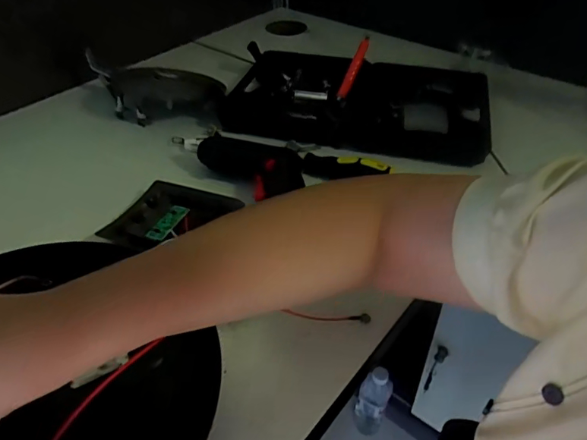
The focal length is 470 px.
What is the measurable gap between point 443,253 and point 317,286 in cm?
8.4

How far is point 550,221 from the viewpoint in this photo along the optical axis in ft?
0.831

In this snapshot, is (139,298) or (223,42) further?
(223,42)

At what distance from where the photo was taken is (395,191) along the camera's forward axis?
322 millimetres

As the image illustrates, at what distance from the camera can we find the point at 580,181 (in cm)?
24.6

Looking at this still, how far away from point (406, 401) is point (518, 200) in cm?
84.4

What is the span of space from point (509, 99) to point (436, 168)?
0.194 m

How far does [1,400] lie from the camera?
206 mm

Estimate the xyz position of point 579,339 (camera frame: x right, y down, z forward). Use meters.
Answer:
(0.144, 0.060, 0.237)

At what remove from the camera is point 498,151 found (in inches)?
23.10

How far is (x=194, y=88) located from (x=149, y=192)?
0.186m

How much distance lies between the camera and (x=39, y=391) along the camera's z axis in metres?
0.214

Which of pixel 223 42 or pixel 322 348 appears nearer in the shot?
pixel 322 348

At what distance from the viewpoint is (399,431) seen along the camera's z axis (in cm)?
99.8

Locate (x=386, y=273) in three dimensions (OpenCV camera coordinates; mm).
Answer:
(64, 36, 322)

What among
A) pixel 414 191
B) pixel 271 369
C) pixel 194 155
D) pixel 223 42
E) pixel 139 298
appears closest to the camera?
pixel 139 298

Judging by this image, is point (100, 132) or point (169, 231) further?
point (100, 132)

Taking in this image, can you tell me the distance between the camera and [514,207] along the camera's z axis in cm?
25.9

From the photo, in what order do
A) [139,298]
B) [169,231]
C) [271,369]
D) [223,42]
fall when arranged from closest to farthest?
[139,298] < [271,369] < [169,231] < [223,42]

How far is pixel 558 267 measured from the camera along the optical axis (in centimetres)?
25.3

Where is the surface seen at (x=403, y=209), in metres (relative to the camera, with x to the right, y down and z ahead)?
(0.073, -0.007, 0.311)

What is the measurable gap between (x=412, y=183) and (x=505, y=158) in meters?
0.320

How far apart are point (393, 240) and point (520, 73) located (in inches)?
21.03
